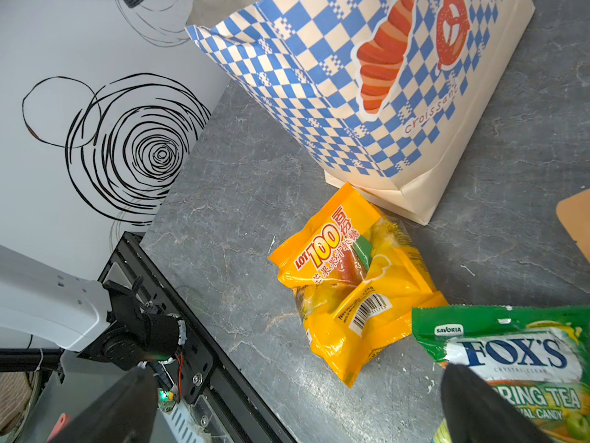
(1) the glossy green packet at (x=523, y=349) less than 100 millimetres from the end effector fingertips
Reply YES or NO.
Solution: NO
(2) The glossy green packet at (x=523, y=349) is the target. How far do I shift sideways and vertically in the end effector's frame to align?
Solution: right by 174 millimetres and down by 109 millimetres
